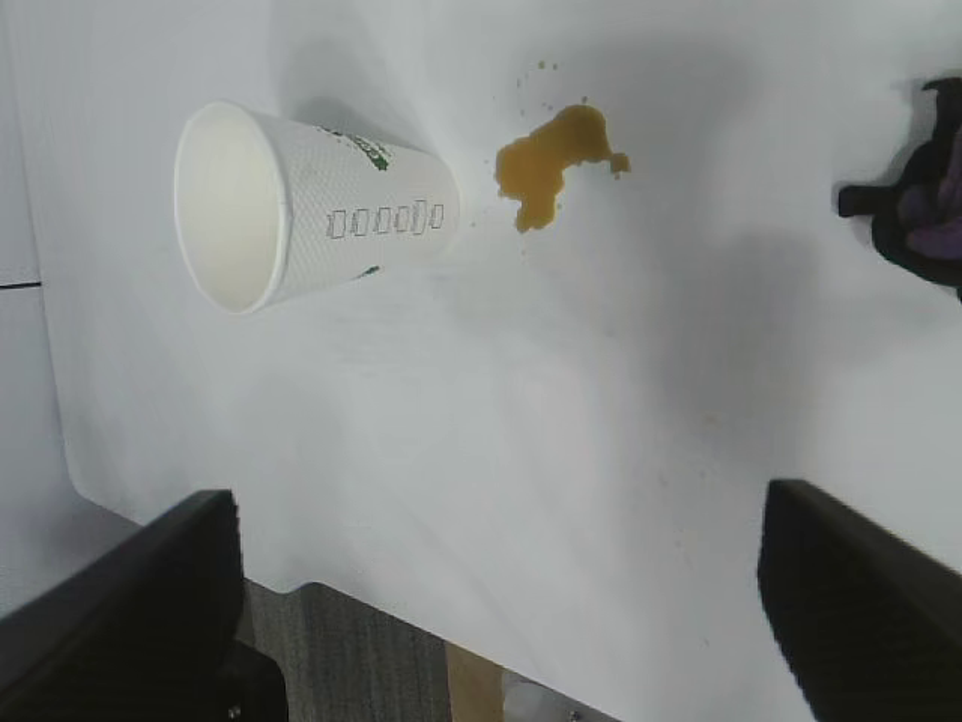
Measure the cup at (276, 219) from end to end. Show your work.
Actual size: about 12.2 cm
Opposite edges: (174, 193), (429, 258)
Size in pixels = sqrt((429 - 174)^2 + (258 - 193)^2) = 263 px
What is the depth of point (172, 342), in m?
0.591
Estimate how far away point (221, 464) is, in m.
0.570
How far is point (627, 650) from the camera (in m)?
0.356
